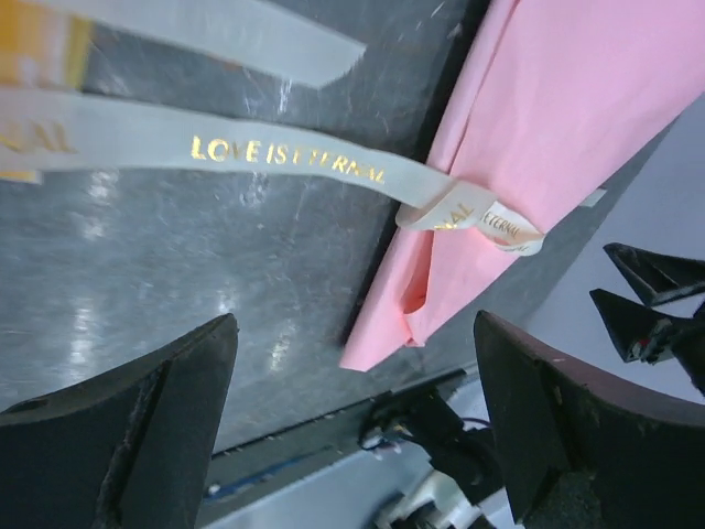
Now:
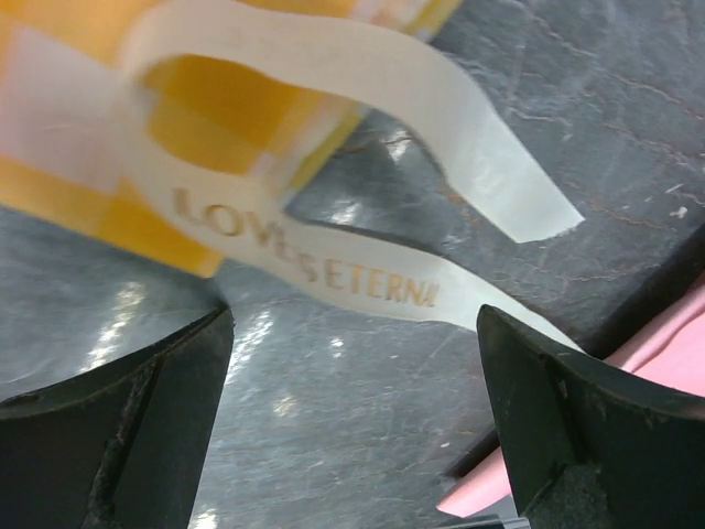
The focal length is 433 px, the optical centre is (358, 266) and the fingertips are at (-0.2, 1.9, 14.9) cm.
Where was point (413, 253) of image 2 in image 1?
[230, 123]
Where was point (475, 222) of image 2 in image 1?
[262, 83]
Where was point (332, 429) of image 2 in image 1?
[242, 308]
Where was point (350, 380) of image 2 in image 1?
[233, 257]
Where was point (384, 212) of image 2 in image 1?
[175, 93]
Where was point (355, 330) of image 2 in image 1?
[208, 209]
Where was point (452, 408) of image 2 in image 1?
[346, 265]
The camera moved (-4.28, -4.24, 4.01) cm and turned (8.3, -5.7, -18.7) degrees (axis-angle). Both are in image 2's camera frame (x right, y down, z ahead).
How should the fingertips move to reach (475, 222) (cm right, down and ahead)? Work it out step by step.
In image 1: (262, 83)
Lens distortion: small
With the camera's turn undone = (262, 83) rotated by (-8.3, 5.7, 18.7) degrees = (359, 141)
Disparity in x = 359 − 475 = -116 px
Pixels from centre = 359 − 358 = 1 px
Depth = (focal length × move right − pixels from centre × move ahead) / disparity = (433 × (-4.28) − 1 × 4.01) / (-116) = (-1853.24 − 4.01) / (-116) = -1857.25 / (-116) = 16.0 cm
Right of the camera = (x − centre x) × depth / focal length = (475 − 358) × 16.0 / 433 = 4.3 cm
Down from the camera = (y − centre y) × depth / focal length = (222 − 266) × 16.0 / 433 = -1.6 cm
From the fingertips = (right, down, depth) − fingertips = (4.3, -1.6, 16.0) − (-0.2, 1.9, 14.9) = (4.5, -3.5, 1.1) cm
Is that point where the fingertips would close? no
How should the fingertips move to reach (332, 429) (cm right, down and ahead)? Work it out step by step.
In image 1: (242, 308)
Lens distortion: small
With the camera's turn undone = (242, 308) rotated by (-8.3, 5.7, 18.7) degrees = (267, 337)
Disparity in y = 337 − 429 = -92 px
Pixels from centre = 337 − 266 = 71 px
Depth = (focal length × move down − pixels from centre × move ahead) / disparity = (433 × (-4.24) − 71 × 4.01) / (-92) = (-1835.92 − 284.71) / (-92) = -2120.63 / (-92) = 23.1 cm
Right of the camera = (x − centre x) × depth / focal length = (332 − 358) × 23.1 / 433 = -1.4 cm
Down from the camera = (y − centre y) × depth / focal length = (429 − 266) × 23.1 / 433 = 8.7 cm
From the fingertips = (right, down, depth) − fingertips = (-1.4, 8.7, 23.1) − (-0.2, 1.9, 14.9) = (-1.2, 6.8, 8.2) cm
Is that point where the fingertips would close? no
